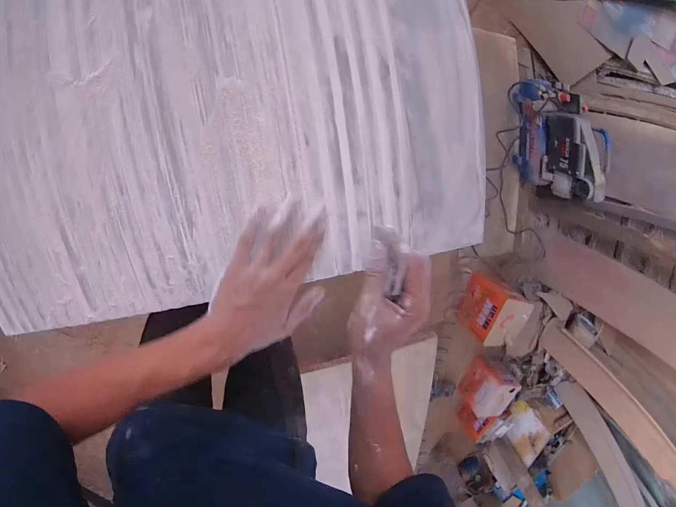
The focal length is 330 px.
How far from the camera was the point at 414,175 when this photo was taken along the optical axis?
37.5 cm

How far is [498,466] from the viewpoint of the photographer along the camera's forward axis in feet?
6.127

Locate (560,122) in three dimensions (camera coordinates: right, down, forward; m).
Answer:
(0.867, -0.484, 0.972)

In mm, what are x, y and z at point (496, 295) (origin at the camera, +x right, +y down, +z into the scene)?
(693, 174, 1312)

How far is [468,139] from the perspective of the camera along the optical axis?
37.6 cm

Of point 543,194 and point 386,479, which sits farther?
point 543,194

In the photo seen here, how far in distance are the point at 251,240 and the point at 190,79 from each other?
0.573 ft

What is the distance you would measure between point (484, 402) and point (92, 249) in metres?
1.819

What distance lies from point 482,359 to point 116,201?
1779 millimetres

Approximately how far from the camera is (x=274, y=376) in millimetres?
555

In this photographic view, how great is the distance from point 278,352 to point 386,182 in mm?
381

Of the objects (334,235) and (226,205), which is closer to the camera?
(226,205)

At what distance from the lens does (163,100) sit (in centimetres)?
26.8

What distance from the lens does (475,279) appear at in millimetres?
1437

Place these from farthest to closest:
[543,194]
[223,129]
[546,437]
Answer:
[546,437]
[543,194]
[223,129]

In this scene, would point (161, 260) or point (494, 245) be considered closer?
point (161, 260)

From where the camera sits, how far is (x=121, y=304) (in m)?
0.334

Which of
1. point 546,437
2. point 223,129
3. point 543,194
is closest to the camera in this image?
point 223,129

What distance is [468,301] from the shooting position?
1.452 metres

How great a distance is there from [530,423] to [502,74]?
1870mm

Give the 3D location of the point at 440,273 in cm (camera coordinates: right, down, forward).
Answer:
(44.3, 8.5, 137.8)

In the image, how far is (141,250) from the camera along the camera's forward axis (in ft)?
1.049

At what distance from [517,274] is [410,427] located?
892 mm
